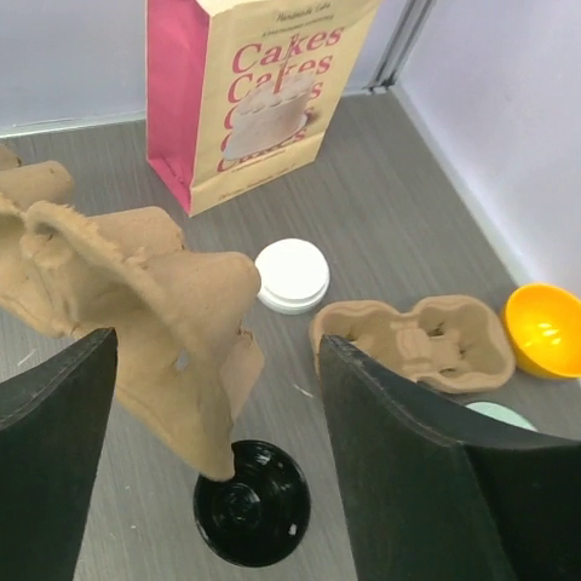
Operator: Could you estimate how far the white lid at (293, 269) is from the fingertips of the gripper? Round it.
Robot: About 0.41 metres.
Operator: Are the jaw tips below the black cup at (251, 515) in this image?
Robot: No.
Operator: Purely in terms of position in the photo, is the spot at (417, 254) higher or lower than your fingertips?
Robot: Higher.
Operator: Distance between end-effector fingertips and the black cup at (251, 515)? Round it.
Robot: About 0.32 metres.
